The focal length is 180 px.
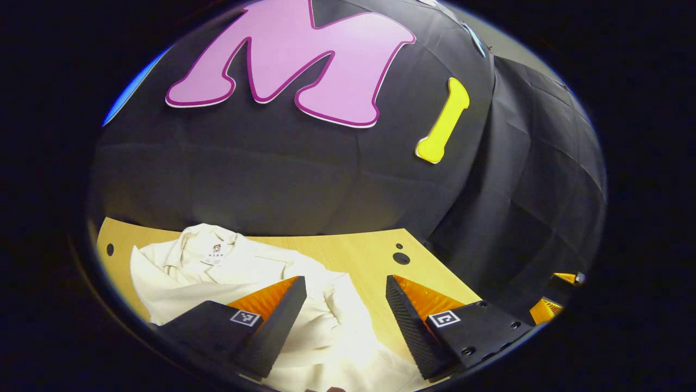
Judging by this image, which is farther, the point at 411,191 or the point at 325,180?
the point at 411,191

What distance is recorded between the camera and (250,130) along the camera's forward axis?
0.212m

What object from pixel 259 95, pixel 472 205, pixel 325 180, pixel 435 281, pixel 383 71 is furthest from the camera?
pixel 472 205

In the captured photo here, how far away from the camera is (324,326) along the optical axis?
0.191m

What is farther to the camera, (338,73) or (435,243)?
(435,243)

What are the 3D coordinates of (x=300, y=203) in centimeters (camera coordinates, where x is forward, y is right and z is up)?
(35.1, -9.8, -0.8)

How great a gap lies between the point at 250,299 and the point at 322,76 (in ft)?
0.999

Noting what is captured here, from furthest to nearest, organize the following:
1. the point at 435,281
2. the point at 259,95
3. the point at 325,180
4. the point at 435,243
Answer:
1. the point at 435,243
2. the point at 435,281
3. the point at 325,180
4. the point at 259,95

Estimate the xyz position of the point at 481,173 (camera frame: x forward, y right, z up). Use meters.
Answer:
(0.567, 0.568, 0.130)

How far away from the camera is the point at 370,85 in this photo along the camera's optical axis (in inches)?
8.98

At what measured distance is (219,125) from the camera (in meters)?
0.181

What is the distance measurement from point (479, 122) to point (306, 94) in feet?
1.825

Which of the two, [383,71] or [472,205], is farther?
[472,205]

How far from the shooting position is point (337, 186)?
35.8cm

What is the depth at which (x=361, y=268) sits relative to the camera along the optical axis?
38.0 centimetres

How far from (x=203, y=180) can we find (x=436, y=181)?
1.994 feet

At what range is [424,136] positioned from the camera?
0.357 metres

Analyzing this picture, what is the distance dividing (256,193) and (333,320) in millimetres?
283

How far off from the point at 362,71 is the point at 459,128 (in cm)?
35.0

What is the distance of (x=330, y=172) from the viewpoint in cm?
32.8

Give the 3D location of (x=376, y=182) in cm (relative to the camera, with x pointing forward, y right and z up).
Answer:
(39.6, 6.6, 4.7)

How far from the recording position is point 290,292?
104mm

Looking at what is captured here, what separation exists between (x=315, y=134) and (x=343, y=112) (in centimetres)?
6.2
